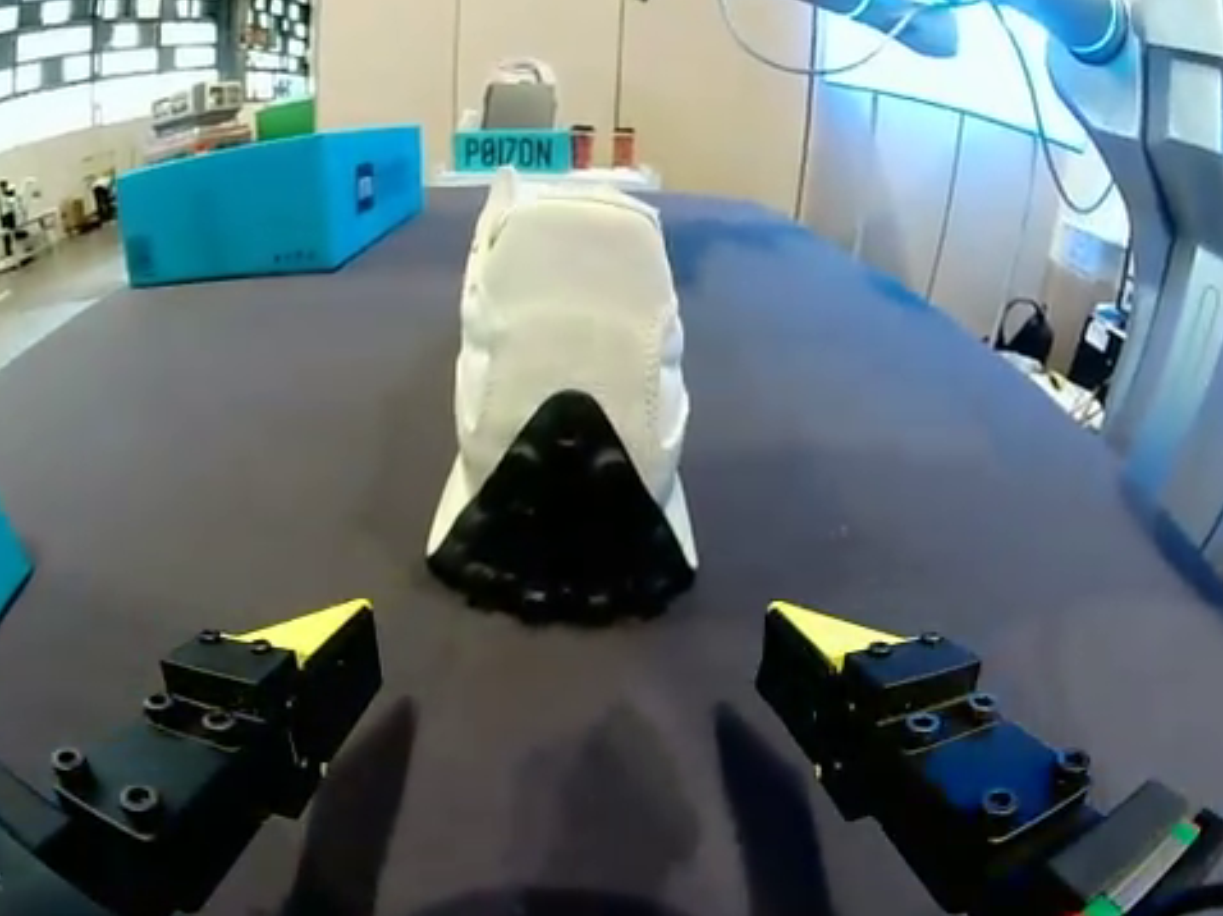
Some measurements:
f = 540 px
How much is the width of the white shoe at <564, 515>?
Answer: Approximately 62 mm
Checking: how far is the white shoe at <564, 515> from my camera right now?
Answer: Approximately 144 mm
Find the distance between the box at <290, 203> and the white shoe at <564, 515>.
Answer: Approximately 473 mm
